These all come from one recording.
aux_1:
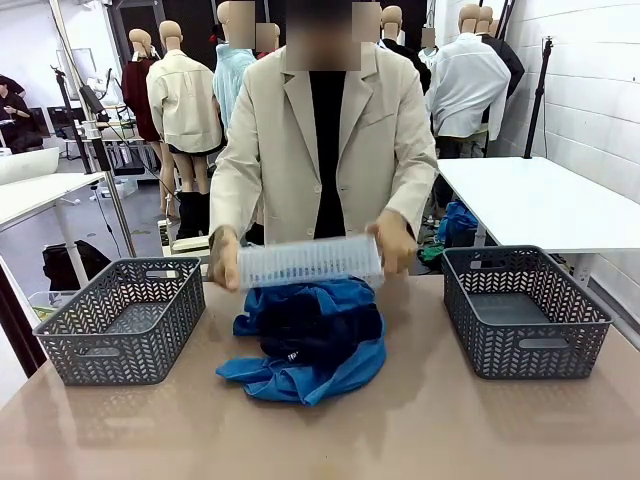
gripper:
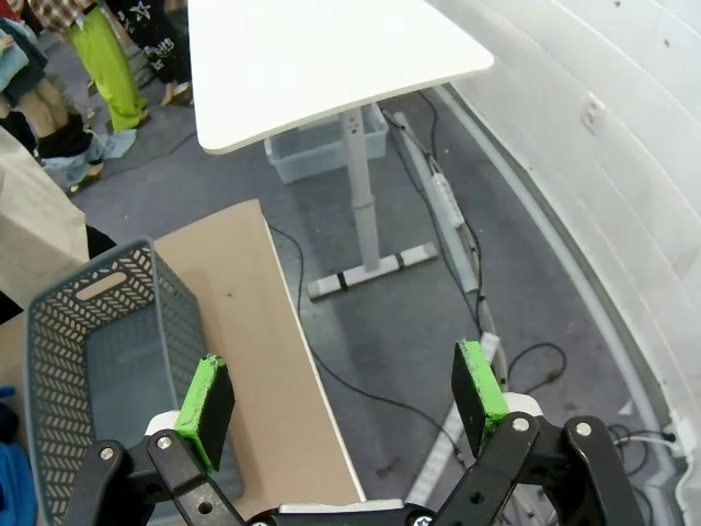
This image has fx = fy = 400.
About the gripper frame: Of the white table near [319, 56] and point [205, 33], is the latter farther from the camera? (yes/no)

Yes.

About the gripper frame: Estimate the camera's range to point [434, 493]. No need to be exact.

Approximately 1092 mm.

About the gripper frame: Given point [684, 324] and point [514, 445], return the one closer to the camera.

Point [514, 445].

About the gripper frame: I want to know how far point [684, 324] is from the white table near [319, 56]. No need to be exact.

Approximately 1178 mm.

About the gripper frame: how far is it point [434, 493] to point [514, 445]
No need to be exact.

Approximately 1226 mm.

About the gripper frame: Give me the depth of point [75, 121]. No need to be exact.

Approximately 1721 mm.

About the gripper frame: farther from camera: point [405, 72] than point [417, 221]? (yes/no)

No.

